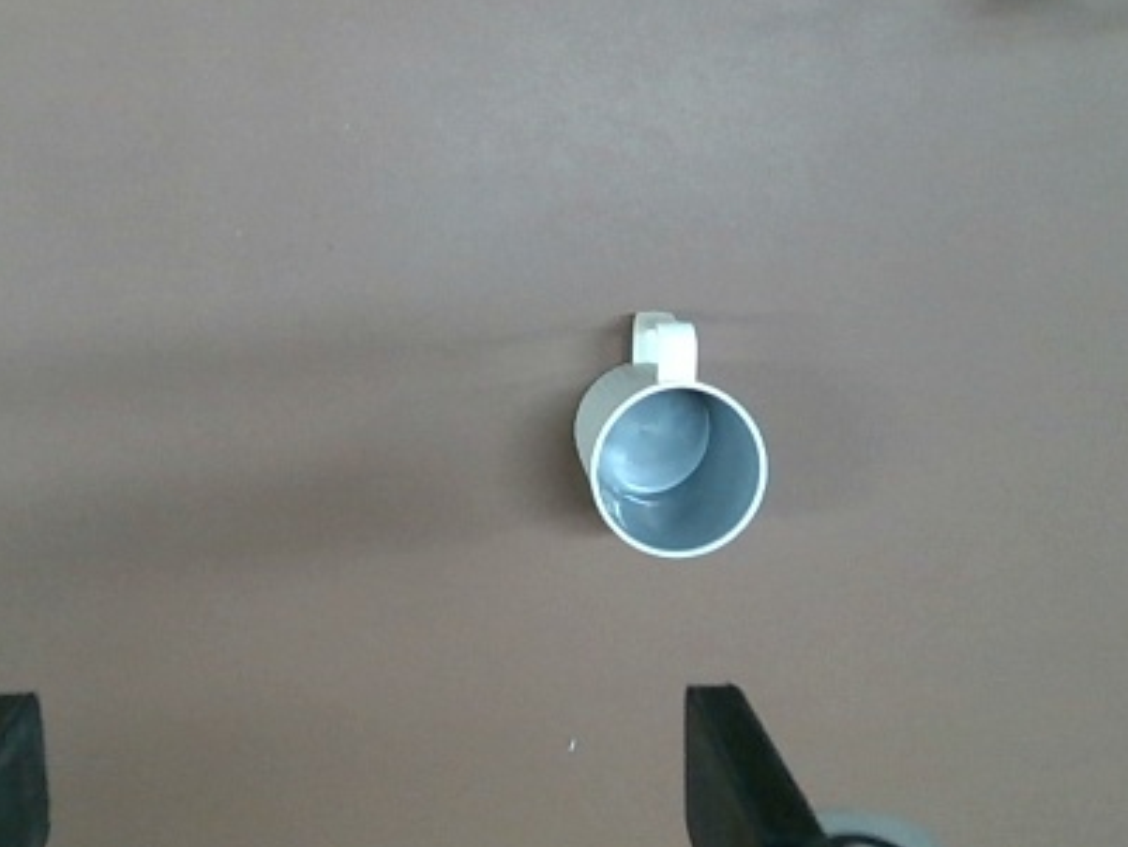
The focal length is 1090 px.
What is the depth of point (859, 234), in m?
0.583
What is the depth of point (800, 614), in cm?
60.5
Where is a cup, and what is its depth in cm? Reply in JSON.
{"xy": [673, 457], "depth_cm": 58.8}
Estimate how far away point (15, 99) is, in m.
0.585
